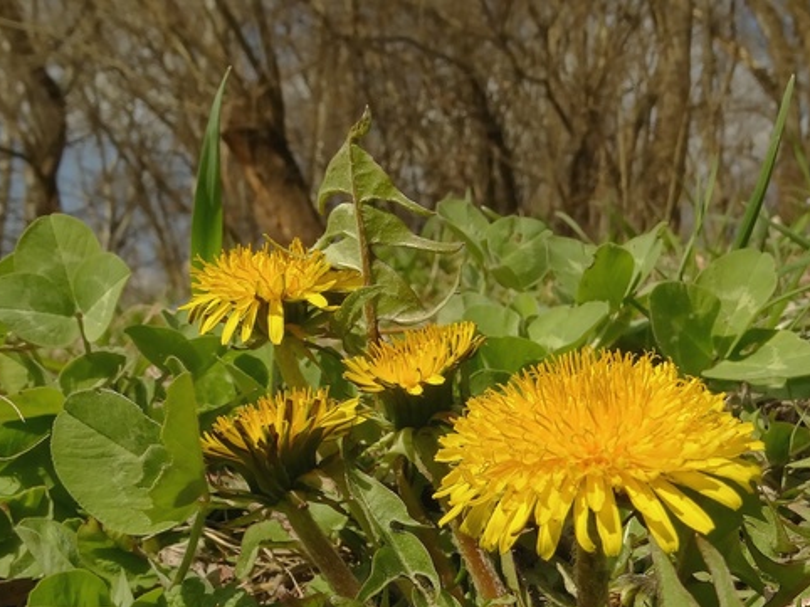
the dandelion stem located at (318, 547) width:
0.005 m.
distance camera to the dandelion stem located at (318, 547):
0.186 m.
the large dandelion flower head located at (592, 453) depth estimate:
0.146 m.
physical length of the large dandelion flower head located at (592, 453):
0.041 m.
